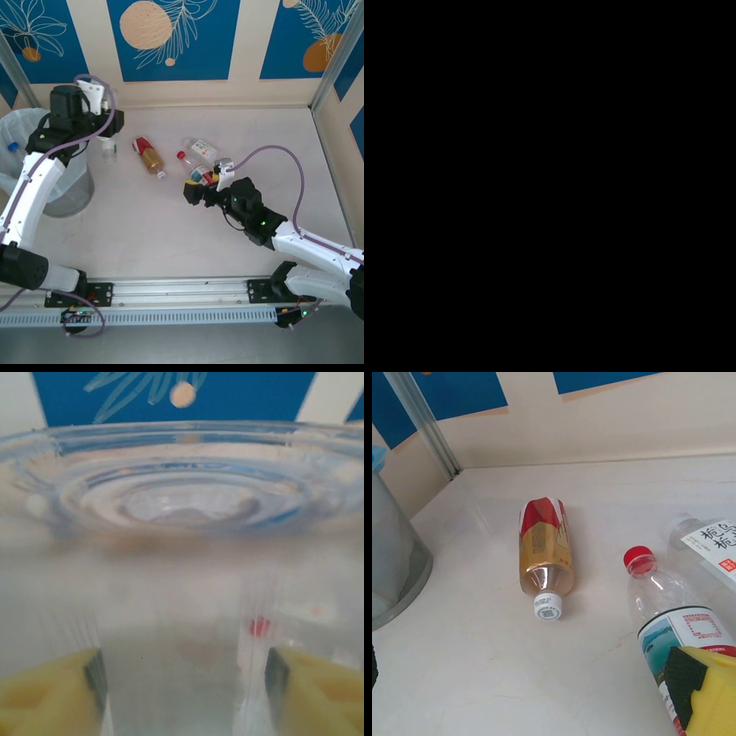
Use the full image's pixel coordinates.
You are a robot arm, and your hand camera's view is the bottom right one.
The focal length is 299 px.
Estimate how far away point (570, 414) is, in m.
0.570
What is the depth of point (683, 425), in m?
0.479
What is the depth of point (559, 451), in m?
0.643
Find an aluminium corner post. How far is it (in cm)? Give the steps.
Position in the image: (423, 425)
Edges: (416, 427), (433, 416)
Apparent span = √((433 − 416)² + (427 − 416)²) = 20 px
Physical span ≈ 5.4 cm
Depth = focal length × physical span ÷ apparent span = 299 × 5.4 ÷ 20 = 80.7 cm
